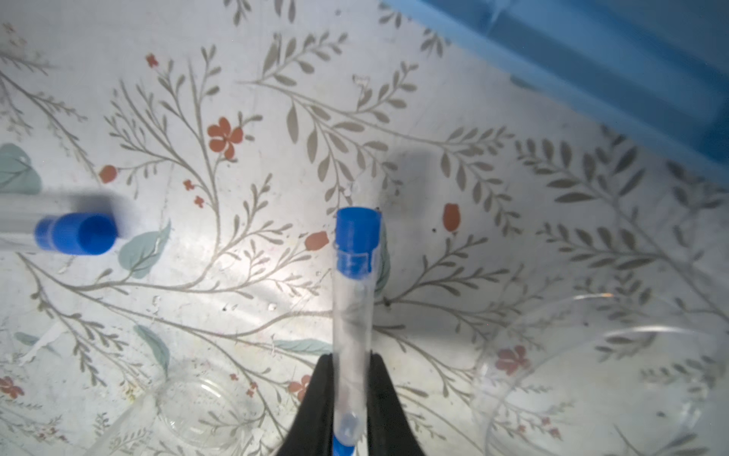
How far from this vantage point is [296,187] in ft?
0.308

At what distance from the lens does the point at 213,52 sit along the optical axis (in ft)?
0.278

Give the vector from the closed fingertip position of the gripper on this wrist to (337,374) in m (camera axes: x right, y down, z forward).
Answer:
(-0.003, -0.004, -0.011)

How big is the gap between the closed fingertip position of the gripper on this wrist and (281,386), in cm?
4.5

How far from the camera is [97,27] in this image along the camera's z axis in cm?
8.6

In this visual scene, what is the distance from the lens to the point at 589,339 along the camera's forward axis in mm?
98

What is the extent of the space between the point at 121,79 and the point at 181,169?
3.4 cm

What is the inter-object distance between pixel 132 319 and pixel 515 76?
0.580ft

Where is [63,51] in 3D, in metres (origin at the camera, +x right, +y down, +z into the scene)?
(-0.101, -0.056, 0.089)

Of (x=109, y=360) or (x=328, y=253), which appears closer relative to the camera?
(x=328, y=253)

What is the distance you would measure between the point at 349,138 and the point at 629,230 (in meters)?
0.100

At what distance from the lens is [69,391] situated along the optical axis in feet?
0.436

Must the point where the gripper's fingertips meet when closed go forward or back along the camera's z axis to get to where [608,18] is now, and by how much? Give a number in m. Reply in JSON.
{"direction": "back", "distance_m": 0.026}

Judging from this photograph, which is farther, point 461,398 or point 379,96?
point 461,398

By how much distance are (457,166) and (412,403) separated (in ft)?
0.322

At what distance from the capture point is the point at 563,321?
0.097m

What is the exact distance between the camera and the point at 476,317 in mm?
100

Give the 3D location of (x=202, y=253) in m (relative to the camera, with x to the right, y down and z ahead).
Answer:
(-0.061, 0.012, 0.105)

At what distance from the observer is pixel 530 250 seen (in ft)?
0.301

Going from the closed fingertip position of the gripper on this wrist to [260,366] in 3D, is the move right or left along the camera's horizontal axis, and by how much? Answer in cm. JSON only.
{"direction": "left", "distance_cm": 4.1}

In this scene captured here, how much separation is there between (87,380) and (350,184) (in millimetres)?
164

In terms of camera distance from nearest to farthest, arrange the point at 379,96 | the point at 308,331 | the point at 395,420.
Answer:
the point at 395,420 → the point at 379,96 → the point at 308,331

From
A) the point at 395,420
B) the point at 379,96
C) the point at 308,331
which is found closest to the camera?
the point at 395,420

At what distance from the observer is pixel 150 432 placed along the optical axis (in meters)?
0.135

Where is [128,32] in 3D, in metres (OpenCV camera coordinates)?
(-0.075, -0.060, 0.085)

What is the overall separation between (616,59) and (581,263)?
60 mm

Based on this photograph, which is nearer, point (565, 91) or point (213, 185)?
point (565, 91)
